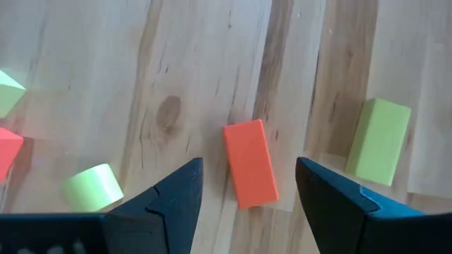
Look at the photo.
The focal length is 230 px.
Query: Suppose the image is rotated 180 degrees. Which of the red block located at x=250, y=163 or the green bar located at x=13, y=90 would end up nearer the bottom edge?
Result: The green bar.
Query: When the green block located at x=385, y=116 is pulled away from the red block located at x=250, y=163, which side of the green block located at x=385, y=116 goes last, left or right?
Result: Left.
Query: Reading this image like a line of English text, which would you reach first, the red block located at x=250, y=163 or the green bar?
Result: The green bar.
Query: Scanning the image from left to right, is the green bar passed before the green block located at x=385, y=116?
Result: Yes.
